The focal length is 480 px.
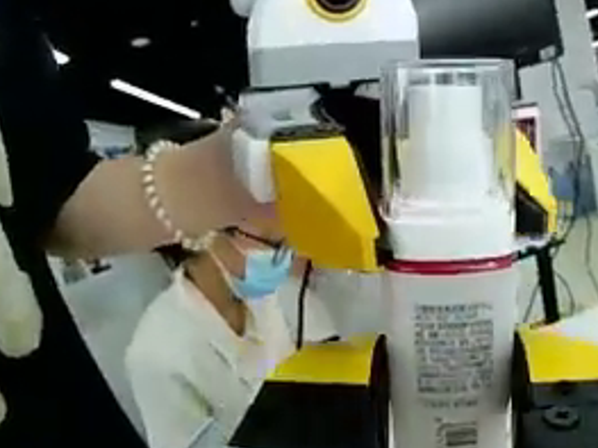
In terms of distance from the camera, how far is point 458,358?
9.8cm

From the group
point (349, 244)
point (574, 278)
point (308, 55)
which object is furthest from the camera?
point (574, 278)

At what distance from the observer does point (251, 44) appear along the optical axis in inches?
7.57

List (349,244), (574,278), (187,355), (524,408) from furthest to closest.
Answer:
(574,278) > (187,355) > (349,244) > (524,408)

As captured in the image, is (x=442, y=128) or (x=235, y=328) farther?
(x=235, y=328)

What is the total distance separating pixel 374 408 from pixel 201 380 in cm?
67.8

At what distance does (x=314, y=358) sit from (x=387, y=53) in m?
0.141

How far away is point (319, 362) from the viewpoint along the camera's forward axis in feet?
0.334

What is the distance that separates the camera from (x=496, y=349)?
0.096 metres

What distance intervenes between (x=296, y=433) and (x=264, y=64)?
0.153 m

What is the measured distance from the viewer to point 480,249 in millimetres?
90

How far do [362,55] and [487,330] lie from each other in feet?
0.449

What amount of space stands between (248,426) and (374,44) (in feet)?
0.531

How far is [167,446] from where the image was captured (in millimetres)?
631

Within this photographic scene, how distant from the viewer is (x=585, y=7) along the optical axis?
419.0 centimetres

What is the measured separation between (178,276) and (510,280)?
75.8 centimetres

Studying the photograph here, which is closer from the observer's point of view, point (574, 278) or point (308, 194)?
point (308, 194)

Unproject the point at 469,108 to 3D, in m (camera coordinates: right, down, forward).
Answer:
(0.033, -0.022, 0.087)

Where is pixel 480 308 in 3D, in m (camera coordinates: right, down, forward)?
(0.036, 0.018, 0.094)

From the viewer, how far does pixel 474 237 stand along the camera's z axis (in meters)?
0.089

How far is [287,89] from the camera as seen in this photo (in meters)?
0.199

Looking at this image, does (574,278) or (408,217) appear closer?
(408,217)

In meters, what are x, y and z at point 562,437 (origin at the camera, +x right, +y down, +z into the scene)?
(0.040, 0.038, 0.066)
